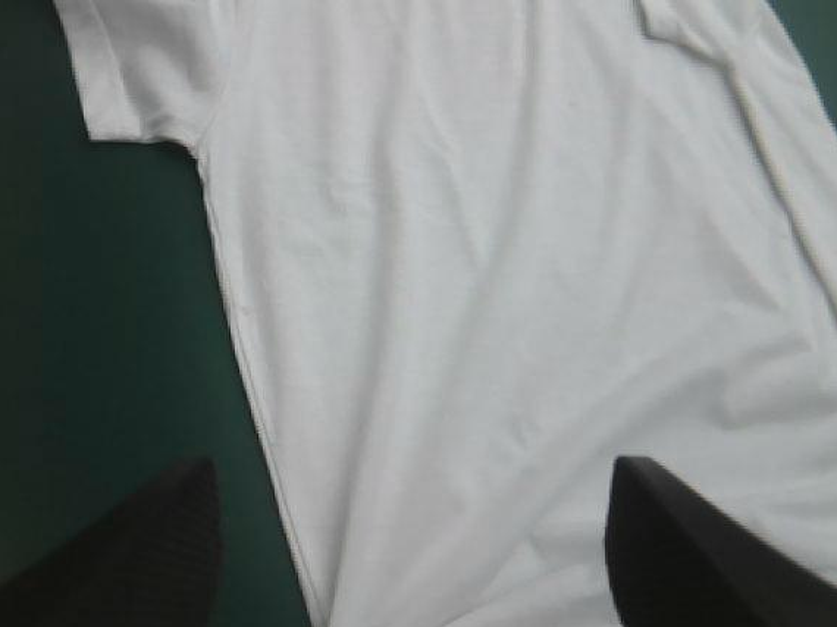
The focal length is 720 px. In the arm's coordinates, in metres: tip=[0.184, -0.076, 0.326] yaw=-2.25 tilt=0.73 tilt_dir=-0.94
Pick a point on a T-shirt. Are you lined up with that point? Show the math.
T-shirt: pixel (536, 322)
Where the gripper would land, going straight down: (307, 550)
Gap right in the picture ~ 0.126 m
Gap up in the picture ~ 0.120 m
Picture right, in the arm's axes = (cos(yaw), sin(yaw)) = (cos(-2.25), sin(-2.25)) = (-0.628, -0.778)
Picture up, in the arm's axes = (-sin(yaw), cos(yaw)) = (0.778, -0.628)
Move = gap right * picture right + gap up * picture up = 0.126 * (-0.628, -0.778) + 0.120 * (0.778, -0.628) = (0.014, -0.173) m
Goal = tip + move = (0.184, -0.076) + (0.014, -0.173) = (0.198, -0.249) m
Length of the move = sqrt(0.014**2 + (-0.173)**2) = 0.174 m
Lined up (within 0.02 m)? 0.174 >= 0.02, so no
